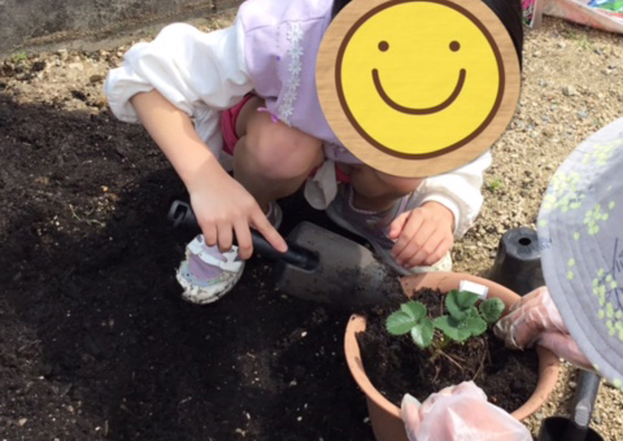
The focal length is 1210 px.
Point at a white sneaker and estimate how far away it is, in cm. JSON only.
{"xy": [213, 267], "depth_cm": 138.5}
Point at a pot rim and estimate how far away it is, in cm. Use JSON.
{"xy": [448, 278], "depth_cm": 133.0}
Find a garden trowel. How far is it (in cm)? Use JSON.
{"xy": [317, 263], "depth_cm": 136.5}
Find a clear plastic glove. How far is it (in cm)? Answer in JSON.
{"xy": [539, 327], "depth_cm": 124.4}
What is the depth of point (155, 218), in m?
1.49
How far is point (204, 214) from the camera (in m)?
1.23
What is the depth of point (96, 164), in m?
1.55
